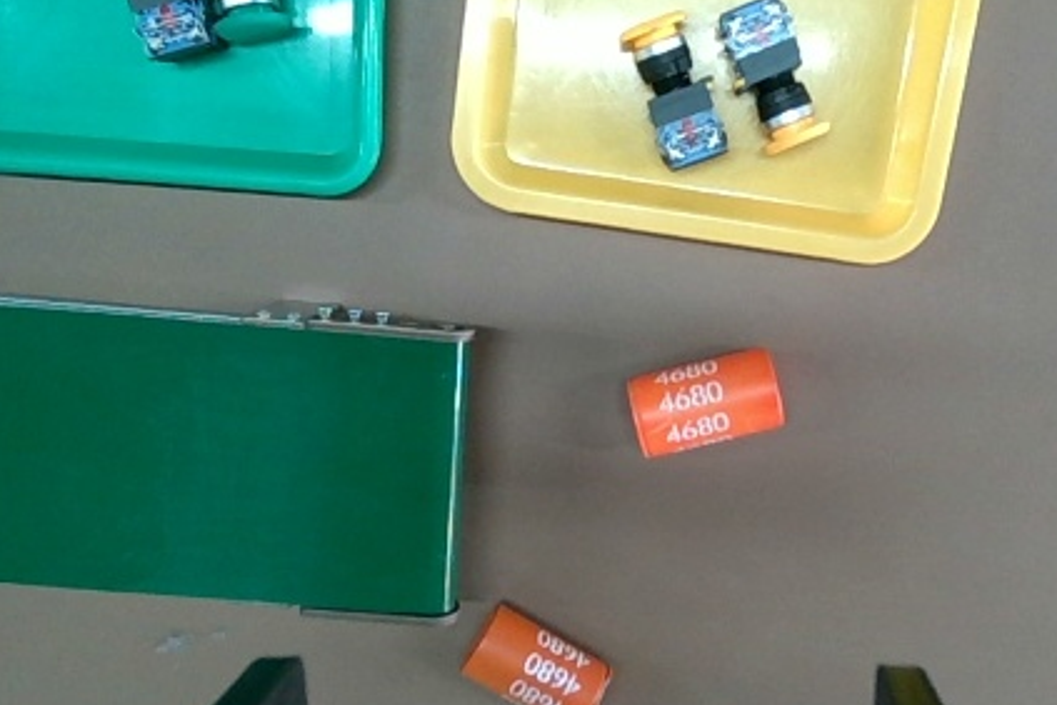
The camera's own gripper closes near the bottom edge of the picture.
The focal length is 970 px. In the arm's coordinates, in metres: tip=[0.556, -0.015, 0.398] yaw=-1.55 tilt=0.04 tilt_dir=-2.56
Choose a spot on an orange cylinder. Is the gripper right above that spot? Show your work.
Orange cylinder: at (521, 658)
Going straight down, the gripper lands at: (622, 335)
Gap right in the image ≈ -0.063 m
Gap up in the image ≈ -0.184 m
Image right, in the arm's axes = (cos(yaw), sin(yaw)) = (cos(-1.55), sin(-1.55)) = (0.021, -1.000)
Image up, in the arm's axes = (-sin(yaw), cos(yaw)) = (1.000, 0.021)
Move = gap right × image right + gap up × image up = -0.063 × (0.021, -1.000) + (-0.184) × (1.000, 0.021) = (-0.185, 0.059) m
Target = tip + move = (0.556, -0.015) + (-0.185, 0.059) = (0.371, 0.044) m
Distance to move = √((-0.185)² + 0.059²) = 0.194 m
Lined up (within 0.02 m)? 0.194 ≥ 0.02, so no
